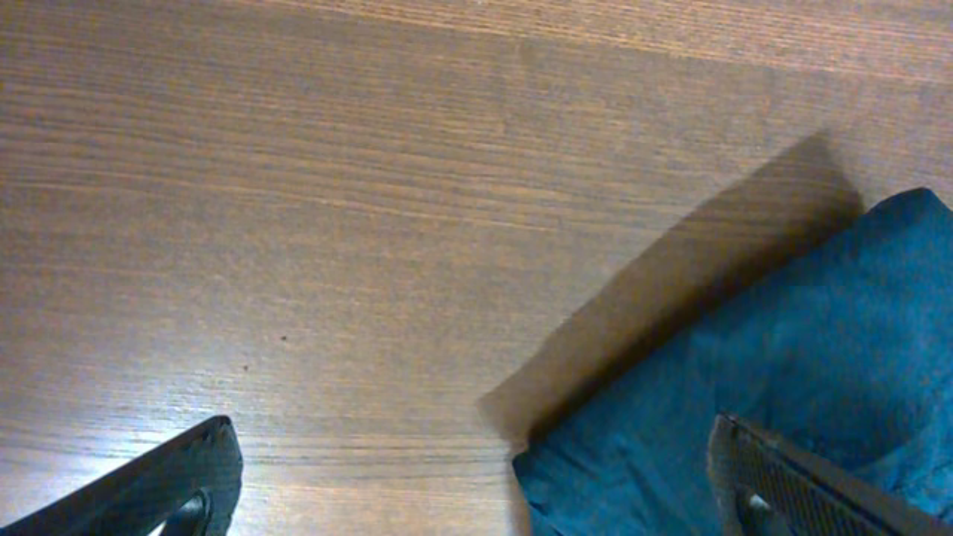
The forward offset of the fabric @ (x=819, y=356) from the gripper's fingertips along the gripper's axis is 13.8 centimetres.
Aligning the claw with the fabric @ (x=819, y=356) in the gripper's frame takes 18.2 centimetres right and 8.2 centimetres down.
